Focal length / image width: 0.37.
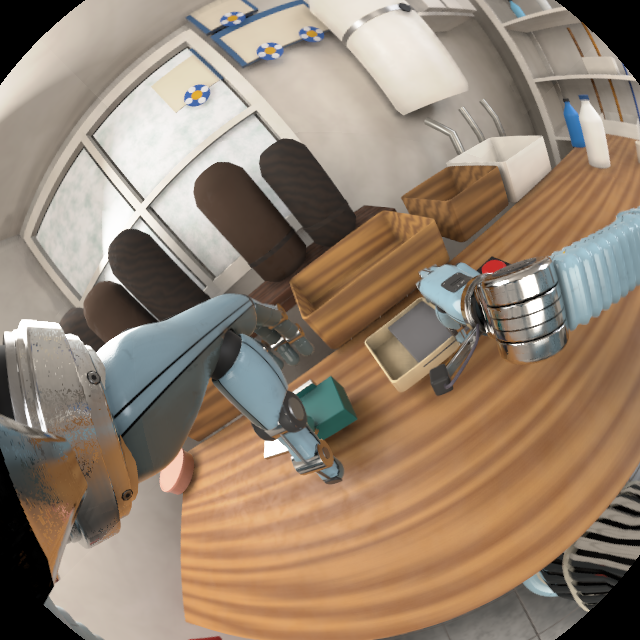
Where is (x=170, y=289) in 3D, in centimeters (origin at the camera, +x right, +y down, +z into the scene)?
(-60.0, -12.2, 82.6)

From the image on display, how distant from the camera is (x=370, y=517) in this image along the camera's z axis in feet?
0.939

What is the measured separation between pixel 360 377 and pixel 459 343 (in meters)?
0.252

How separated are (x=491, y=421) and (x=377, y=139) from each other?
144.7cm

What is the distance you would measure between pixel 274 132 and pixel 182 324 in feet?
4.154

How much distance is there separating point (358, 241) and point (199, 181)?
2.064 ft

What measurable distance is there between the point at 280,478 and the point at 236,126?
140.0 cm

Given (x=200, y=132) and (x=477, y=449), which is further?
(x=200, y=132)

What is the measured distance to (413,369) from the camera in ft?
1.153

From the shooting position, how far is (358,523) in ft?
0.943

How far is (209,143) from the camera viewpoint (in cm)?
84.7

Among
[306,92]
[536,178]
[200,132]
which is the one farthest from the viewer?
[306,92]

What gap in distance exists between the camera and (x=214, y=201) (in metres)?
0.725

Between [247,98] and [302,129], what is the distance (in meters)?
0.345

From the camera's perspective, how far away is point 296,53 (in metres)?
0.724

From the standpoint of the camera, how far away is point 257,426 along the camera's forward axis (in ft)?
0.367

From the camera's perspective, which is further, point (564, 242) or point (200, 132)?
point (200, 132)

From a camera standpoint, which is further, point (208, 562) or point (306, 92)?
point (306, 92)

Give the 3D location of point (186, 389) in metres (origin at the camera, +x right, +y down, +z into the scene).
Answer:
(-0.040, 0.021, 0.062)

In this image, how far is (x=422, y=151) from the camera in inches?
45.52

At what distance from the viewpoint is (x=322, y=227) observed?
815 mm

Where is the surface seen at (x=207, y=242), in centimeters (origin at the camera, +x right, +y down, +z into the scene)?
(-58.4, -40.2, 110.5)

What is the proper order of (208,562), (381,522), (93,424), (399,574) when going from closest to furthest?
1. (93,424)
2. (399,574)
3. (381,522)
4. (208,562)
